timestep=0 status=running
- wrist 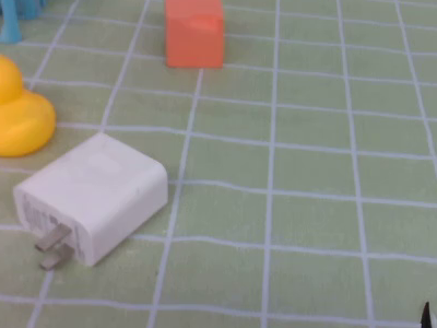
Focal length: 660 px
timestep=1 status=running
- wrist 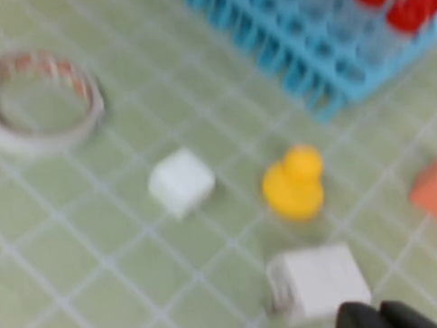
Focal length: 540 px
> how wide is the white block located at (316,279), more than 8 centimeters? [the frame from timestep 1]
No.
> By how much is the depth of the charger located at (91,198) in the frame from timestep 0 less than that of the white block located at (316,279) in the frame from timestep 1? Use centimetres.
6.1 centimeters.
